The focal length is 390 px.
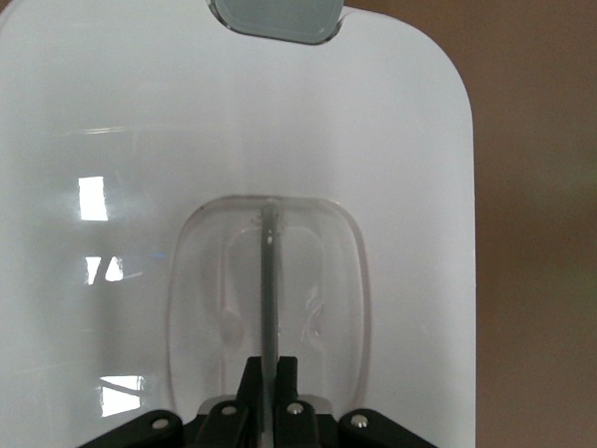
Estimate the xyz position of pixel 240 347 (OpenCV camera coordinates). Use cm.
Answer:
(-3.2, 6.8, 21.1)

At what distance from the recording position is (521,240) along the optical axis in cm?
45.0

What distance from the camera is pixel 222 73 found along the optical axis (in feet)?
0.715

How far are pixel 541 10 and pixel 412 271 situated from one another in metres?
0.358

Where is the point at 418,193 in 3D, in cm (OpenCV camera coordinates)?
(7.7, -2.0, 25.0)

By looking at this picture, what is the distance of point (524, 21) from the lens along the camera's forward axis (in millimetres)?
409

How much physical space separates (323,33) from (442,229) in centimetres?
14.4

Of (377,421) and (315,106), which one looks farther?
(315,106)

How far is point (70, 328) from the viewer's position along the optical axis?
0.190 m

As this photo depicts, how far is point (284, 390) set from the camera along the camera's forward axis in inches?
5.15

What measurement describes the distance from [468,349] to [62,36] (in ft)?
0.986

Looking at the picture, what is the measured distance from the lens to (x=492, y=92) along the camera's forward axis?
40.4 cm

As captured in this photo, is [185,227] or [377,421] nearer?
[377,421]

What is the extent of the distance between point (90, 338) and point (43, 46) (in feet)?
0.484

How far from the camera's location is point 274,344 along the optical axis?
163 mm

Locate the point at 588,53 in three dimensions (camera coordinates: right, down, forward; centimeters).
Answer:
(33.8, -19.9, 45.7)

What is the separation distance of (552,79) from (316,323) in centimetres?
41.0

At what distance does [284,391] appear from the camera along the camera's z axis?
0.130m

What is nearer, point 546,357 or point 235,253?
point 235,253

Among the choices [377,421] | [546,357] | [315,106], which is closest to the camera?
[377,421]

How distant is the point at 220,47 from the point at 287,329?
165 millimetres

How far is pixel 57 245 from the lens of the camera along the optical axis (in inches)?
7.48

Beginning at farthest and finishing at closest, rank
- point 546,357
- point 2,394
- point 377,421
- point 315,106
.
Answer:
point 546,357 > point 315,106 > point 2,394 > point 377,421
